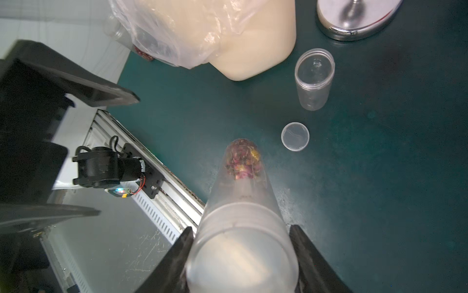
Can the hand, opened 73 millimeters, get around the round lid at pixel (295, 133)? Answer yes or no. Yes.
